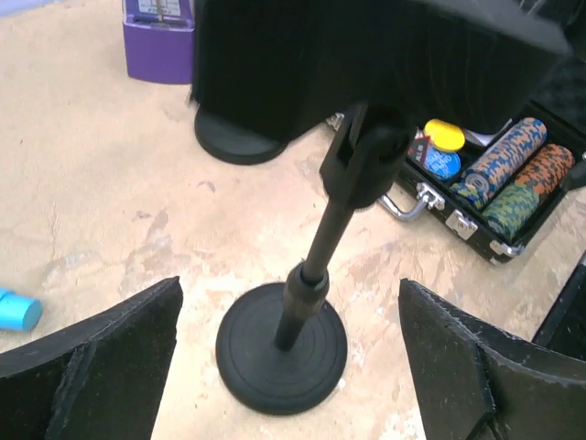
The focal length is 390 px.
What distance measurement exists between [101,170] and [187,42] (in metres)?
0.174

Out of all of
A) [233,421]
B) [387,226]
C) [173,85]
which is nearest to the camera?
[233,421]

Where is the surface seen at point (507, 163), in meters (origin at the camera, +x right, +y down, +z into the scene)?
(0.237, -0.062, 0.423)

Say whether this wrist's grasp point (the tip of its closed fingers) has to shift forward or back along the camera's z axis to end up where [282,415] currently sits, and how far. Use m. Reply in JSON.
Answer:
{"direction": "forward", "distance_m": 0.155}

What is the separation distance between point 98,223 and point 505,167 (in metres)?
0.422

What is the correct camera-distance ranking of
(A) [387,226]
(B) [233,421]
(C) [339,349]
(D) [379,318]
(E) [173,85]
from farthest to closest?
(E) [173,85], (A) [387,226], (D) [379,318], (C) [339,349], (B) [233,421]

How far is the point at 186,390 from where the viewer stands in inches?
12.18

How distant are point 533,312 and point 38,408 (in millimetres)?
427

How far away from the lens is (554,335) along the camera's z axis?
0.362 meters

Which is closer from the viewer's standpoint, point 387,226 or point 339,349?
point 339,349

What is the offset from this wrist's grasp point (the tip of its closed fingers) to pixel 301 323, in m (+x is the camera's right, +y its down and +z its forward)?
(0.007, 0.043, 0.114)

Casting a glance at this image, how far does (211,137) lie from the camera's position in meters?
0.431

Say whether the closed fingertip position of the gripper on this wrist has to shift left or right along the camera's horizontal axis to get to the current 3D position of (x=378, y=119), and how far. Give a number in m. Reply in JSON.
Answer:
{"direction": "right", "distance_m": 0.025}

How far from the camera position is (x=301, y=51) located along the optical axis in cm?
6.9

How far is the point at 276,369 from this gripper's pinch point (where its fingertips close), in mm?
186

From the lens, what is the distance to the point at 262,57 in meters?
0.070

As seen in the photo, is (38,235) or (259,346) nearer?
(259,346)

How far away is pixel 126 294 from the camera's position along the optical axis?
343 millimetres

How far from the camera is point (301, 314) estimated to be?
0.751 ft

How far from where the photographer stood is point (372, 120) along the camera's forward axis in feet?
0.351

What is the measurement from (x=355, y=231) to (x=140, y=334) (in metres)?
0.314

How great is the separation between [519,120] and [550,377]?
52.2 centimetres

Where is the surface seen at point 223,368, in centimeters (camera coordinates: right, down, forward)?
(-5.4, 11.7, 31.0)

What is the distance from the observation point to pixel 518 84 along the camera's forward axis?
0.081 m

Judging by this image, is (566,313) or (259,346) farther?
(566,313)

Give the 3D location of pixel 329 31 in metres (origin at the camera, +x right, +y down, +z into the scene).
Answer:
(0.006, -0.033, 0.069)

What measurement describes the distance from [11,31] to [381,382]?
1.930 ft
